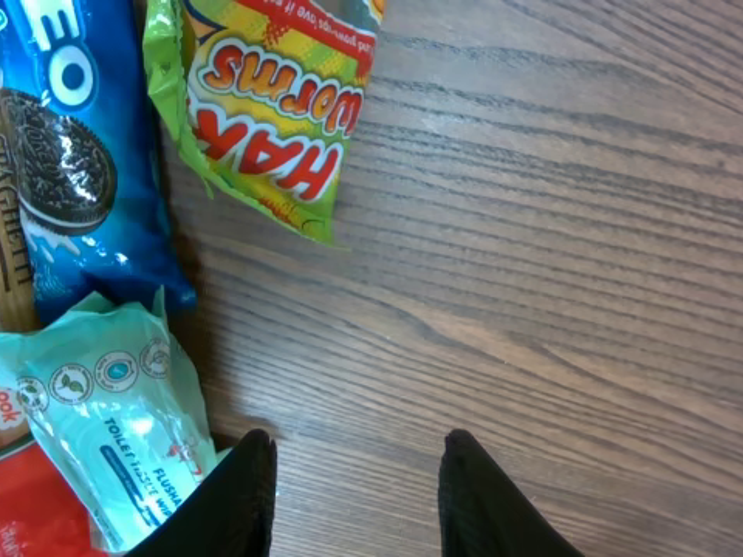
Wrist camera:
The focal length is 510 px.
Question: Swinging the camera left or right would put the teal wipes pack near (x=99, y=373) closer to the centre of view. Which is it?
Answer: left

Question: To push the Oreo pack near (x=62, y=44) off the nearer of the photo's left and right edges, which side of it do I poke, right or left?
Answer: right

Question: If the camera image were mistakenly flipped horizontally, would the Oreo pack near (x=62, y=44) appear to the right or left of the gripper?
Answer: right

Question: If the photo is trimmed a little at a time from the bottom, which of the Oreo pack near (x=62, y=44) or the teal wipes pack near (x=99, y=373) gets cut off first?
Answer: the teal wipes pack

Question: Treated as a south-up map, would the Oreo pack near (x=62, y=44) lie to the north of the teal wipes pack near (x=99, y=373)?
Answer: no

